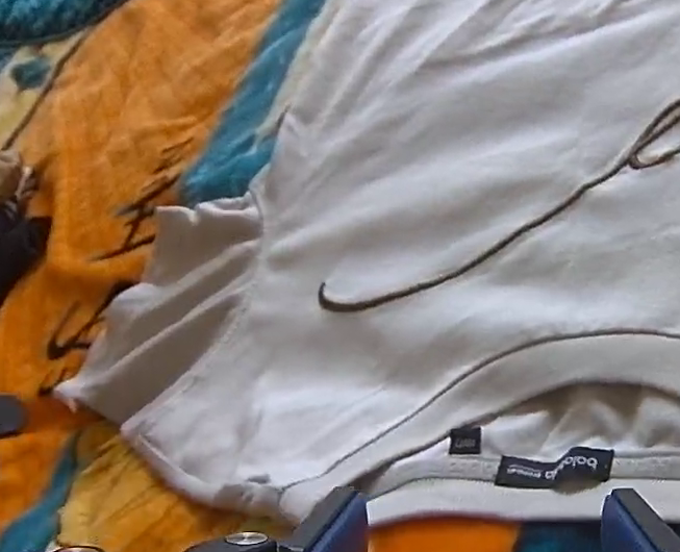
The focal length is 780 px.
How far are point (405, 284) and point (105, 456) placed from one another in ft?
0.61

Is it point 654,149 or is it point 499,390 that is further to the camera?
point 654,149

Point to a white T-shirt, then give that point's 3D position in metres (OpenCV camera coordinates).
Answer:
[571,90], at (0.108, -0.090, 0.352)

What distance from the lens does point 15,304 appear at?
62.9 cm

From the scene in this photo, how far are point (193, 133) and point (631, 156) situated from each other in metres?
0.41

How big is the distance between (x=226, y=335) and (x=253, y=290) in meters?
0.03

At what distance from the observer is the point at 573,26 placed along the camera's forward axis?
0.38 meters

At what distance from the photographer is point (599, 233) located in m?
0.28

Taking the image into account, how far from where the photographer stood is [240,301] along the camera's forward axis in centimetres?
40.7

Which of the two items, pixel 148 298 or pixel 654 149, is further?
pixel 148 298

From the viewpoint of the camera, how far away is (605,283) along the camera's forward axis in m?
0.26

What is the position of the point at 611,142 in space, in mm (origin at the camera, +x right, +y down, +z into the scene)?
(113, -58, 312)

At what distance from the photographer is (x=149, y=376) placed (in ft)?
1.34

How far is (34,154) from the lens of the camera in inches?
38.79

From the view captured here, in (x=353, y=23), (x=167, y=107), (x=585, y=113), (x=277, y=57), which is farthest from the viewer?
(x=167, y=107)

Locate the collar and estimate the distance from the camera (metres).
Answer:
(624, 383), 0.227 metres

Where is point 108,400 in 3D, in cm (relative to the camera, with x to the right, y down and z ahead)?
(-13.0, 6.7, 41.7)

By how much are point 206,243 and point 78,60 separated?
2.878 feet

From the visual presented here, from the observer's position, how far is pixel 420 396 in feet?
0.93
